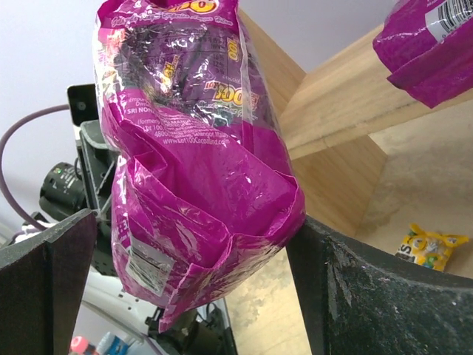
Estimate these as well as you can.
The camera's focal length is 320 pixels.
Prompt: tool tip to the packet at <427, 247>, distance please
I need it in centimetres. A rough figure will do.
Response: 35 centimetres

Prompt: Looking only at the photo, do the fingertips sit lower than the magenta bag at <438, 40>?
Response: yes

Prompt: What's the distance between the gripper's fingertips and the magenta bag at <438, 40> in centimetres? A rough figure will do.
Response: 18 centimetres

